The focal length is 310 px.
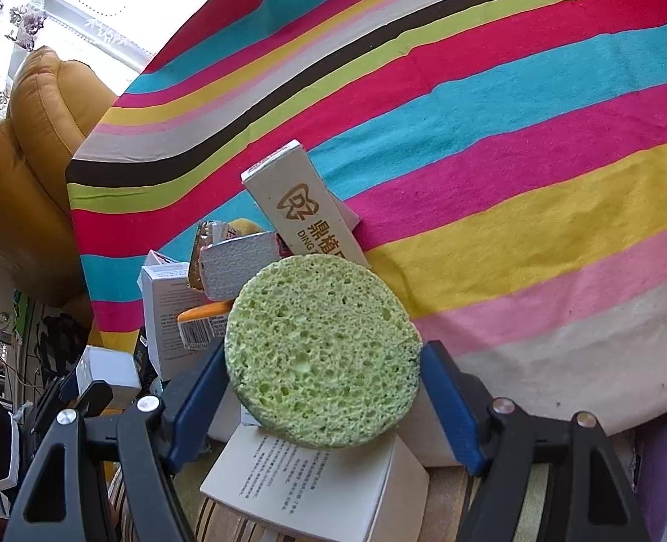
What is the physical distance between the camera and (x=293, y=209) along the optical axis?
135mm

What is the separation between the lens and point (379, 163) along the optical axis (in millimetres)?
194

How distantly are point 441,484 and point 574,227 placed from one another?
0.138 meters

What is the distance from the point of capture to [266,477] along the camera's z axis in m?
0.113

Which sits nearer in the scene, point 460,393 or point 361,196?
point 460,393

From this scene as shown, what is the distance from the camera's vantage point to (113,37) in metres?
0.437

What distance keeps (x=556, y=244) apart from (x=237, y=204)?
0.258 meters

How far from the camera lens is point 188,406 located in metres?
0.072

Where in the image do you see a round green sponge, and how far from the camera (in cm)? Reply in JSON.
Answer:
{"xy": [323, 348], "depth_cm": 10.1}

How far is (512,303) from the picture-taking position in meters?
0.123

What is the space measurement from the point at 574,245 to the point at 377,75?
21.0cm

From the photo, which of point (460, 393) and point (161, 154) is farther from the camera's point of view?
point (161, 154)

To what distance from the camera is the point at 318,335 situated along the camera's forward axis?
0.103 m

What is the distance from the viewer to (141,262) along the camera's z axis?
0.373 metres

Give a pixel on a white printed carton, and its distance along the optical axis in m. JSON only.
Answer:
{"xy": [317, 490], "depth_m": 0.098}

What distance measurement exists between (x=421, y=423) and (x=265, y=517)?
0.268 feet

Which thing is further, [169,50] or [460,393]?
[169,50]

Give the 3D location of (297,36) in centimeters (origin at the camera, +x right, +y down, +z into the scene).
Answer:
(-5.3, -34.6, 36.3)

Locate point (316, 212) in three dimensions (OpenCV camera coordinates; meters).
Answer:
(-0.008, -0.027, 0.139)
